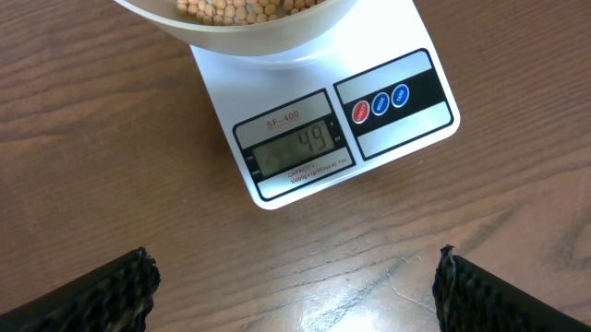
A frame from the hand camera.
For the arm to point straight at the scale seen at 333,105, its up/down shift in the gripper's own frame is 2.1 cm up.
The sideways correction needed to align the end effector with the scale seen at 333,105 is 2.4 cm right.
To be level with the scale seen at 333,105, the gripper must still advance 12.5 cm.
